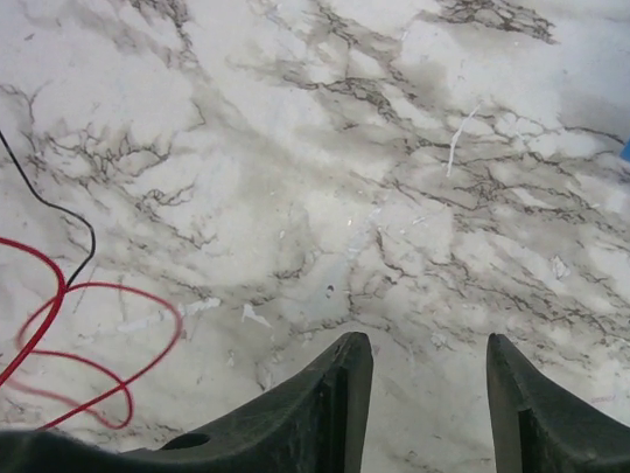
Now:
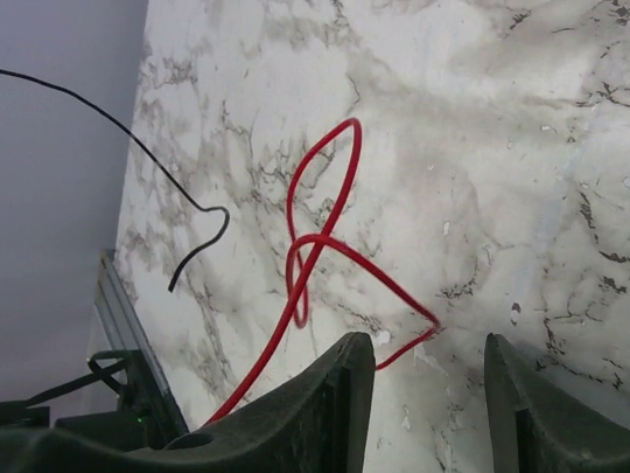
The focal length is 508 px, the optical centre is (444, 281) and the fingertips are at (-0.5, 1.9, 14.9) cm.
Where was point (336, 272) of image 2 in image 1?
[160, 250]
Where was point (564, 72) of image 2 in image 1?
[374, 166]
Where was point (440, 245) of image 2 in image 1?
[275, 244]
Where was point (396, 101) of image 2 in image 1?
[243, 137]
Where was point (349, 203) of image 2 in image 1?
[183, 199]
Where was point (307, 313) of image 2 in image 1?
[115, 280]
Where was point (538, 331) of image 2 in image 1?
[344, 301]
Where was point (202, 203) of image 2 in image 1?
out of view
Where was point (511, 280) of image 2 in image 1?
[328, 272]
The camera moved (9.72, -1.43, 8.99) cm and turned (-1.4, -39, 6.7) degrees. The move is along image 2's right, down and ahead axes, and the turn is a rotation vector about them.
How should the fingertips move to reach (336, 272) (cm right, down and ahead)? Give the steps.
In image 1: (160, 250)
Lens distortion: small
Corrected for the turn = (160, 250) rotated by (1.4, 39, -6.7) degrees = (529, 252)
Shift in x = 529 - 336 = 193 px
Pixels from centre = 529 - 444 = 85 px
Depth = (focal length * move right - pixels from centre * move ahead) / shift = (508 * 9.72 - 85 * 8.99) / 193 = (4937.76 - 764.15) / 193 = 4173.61 / 193 = 21.6 cm
Right of the camera = (x - centre x) * depth / focal length = (336 - 444) * 21.6 / 508 = -4.6 cm
Down from the camera = (y - centre y) * depth / focal length = (272 - 281) * 21.6 / 508 = -0.4 cm
From the fingertips = (right, down, depth) - fingertips = (-4.6, -0.4, 21.6) - (-0.5, 1.9, 14.9) = (-4.1, -2.3, 6.7) cm
Would the fingertips close on that exact spot? no
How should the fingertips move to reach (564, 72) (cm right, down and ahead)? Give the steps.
In image 1: (374, 166)
Lens distortion: small
Corrected for the turn = (374, 166) rotated by (1.4, 39, -6.7) degrees = (733, 122)
Shift in x = 733 - 564 = 169 px
Pixels from centre = 733 - 444 = 289 px
Depth = (focal length * move right - pixels from centre * move ahead) / shift = (508 * 9.72 - 289 * 8.99) / 169 = (4937.76 - 2598.11) / 169 = 2339.65 / 169 = 13.8 cm
Right of the camera = (x - centre x) * depth / focal length = (564 - 444) * 13.8 / 508 = 3.3 cm
Down from the camera = (y - centre y) * depth / focal length = (72 - 281) * 13.8 / 508 = -5.7 cm
From the fingertips = (right, down, depth) - fingertips = (3.3, -5.7, 13.8) - (-0.5, 1.9, 14.9) = (3.8, -7.6, -1.1) cm
Would the fingertips close on that exact spot? no
